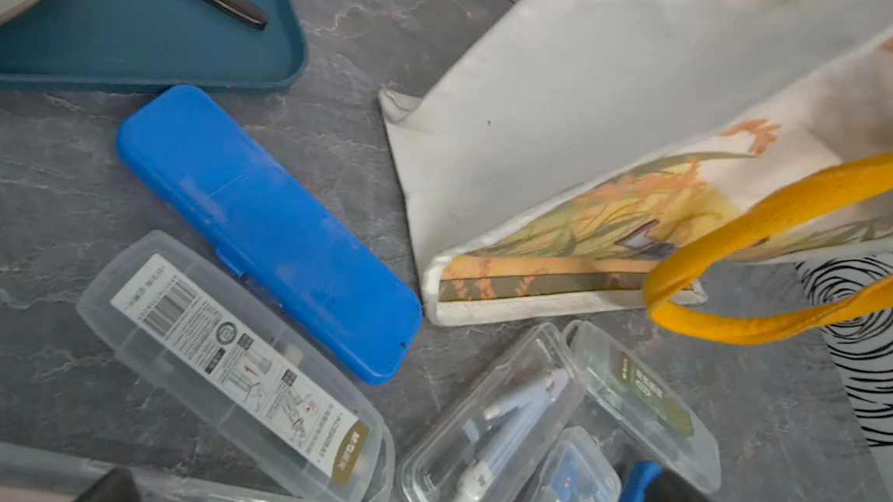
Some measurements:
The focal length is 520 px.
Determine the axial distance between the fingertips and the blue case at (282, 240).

14.2 cm from the fingertips.

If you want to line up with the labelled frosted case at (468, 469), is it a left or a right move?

Right, judging by the image.

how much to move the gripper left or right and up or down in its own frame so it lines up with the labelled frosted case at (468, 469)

Go 3.6 cm right and 13.6 cm down.

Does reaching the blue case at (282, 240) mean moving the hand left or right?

From what I can see, left.

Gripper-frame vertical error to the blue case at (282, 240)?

Shift 3.8 cm down.

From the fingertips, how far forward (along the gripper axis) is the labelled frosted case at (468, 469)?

Around 10.4 cm forward.

